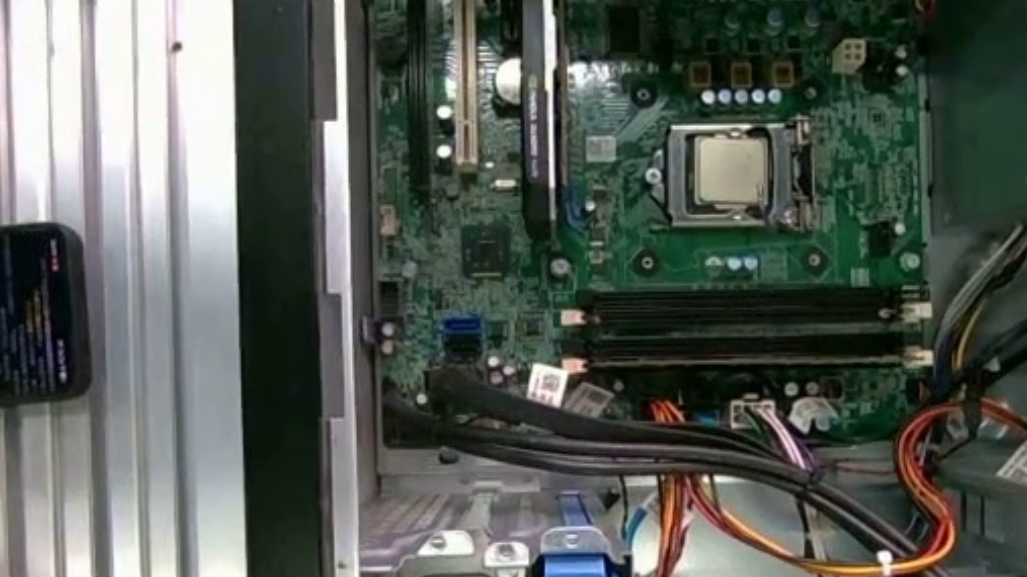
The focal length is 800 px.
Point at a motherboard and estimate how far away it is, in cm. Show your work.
Location: (651, 102)
Edges: (375, 172), (920, 165)
Span in the image = √((920 − 375)² + (172 − 165)²) = 545 px
Real span ≈ 24.4 cm
Distance from the camera = focal length × real span / span in the image = 800 × 24.4 / 545 = 35.8 cm
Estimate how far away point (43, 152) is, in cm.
36.7
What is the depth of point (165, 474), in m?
0.370
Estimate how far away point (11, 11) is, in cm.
36.7
